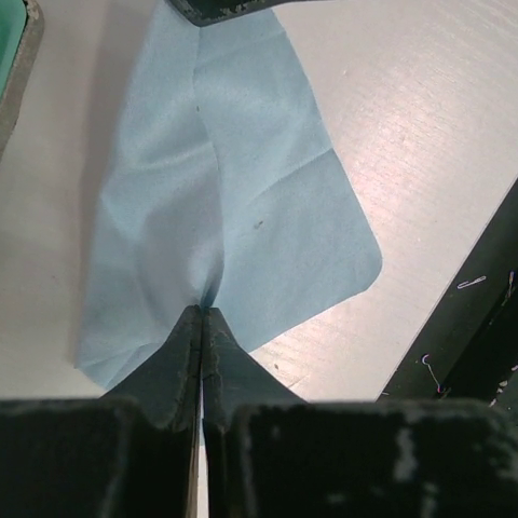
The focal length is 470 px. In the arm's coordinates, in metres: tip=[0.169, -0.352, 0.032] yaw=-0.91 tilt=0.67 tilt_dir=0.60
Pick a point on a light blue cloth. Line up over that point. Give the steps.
Light blue cloth: pixel (232, 231)
Going straight down, the gripper lands at: (200, 298)
Error right in the picture ≈ 0.012 m
Error up in the picture ≈ 0.025 m
Picture right, in the arm's axes = (cos(yaw), sin(yaw)) = (cos(-0.91), sin(-0.91)) = (0.614, -0.790)
Picture up, in the arm's axes = (-sin(yaw), cos(yaw)) = (0.790, 0.614)
Move = error right * picture right + error up * picture up = 0.012 * (0.614, -0.790) + 0.025 * (0.790, 0.614) = (0.027, 0.006) m
Target = tip + move = (0.169, -0.352) + (0.027, 0.006) = (0.196, -0.346) m
Distance to move = sqrt(0.027^2 + 0.006^2) = 0.028 m
Lined up before moving (within 0.02 m)? 0.028 >= 0.02, so no
